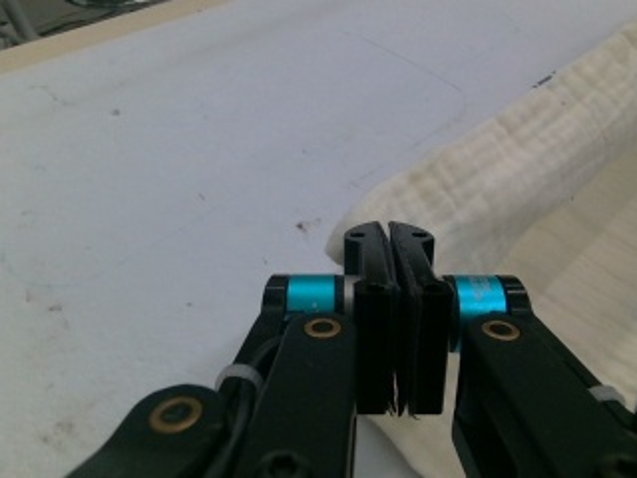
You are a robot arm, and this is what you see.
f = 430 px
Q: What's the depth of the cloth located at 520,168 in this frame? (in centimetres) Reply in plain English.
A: The camera sees the cloth located at 520,168 at a depth of 17.1 cm.
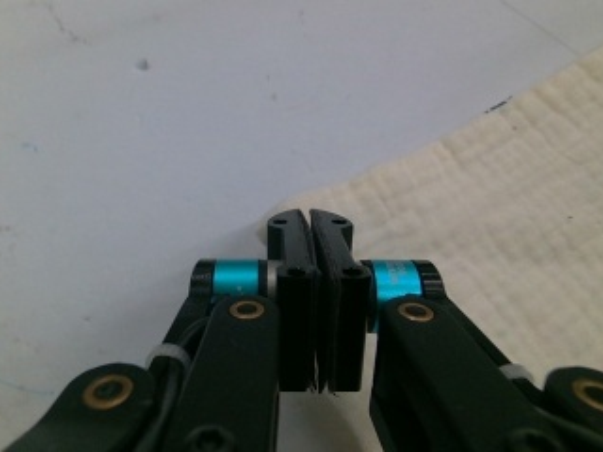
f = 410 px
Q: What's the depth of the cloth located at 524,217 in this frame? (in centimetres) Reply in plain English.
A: The camera sees the cloth located at 524,217 at a depth of 15.6 cm.
